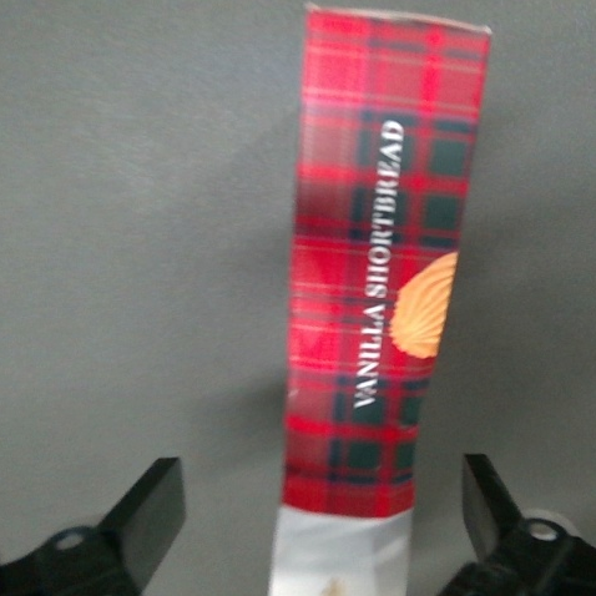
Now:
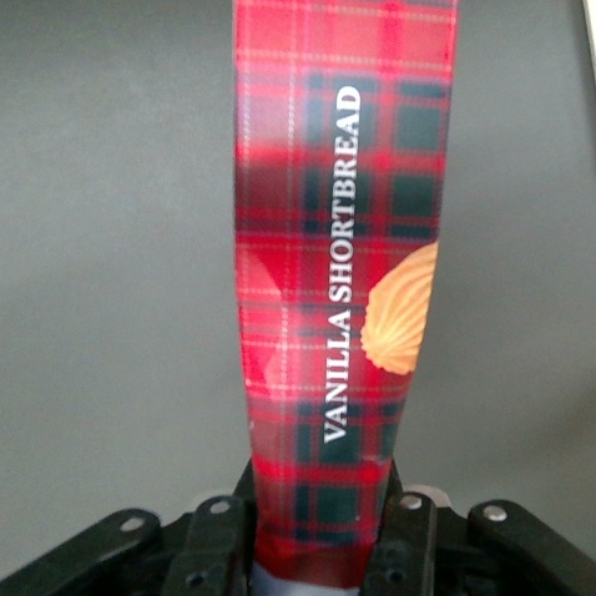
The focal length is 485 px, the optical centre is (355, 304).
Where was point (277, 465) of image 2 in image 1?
moved
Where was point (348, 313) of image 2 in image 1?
moved
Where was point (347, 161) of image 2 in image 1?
moved
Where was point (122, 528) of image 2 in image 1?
on the gripper
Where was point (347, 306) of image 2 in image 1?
moved
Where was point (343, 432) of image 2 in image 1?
moved
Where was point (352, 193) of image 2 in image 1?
moved
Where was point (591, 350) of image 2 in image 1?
out of view
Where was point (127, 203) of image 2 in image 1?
[37, 175]
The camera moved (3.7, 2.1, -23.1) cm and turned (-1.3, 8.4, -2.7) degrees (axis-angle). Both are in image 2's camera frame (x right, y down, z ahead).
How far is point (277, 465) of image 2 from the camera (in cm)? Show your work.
Same point in image 1: it moved, so can't triangulate
Depth by eye ≈ 10.2 cm
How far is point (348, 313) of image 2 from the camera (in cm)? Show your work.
Same point in image 1: it moved, so can't triangulate
Depth by eye ≈ 9.7 cm
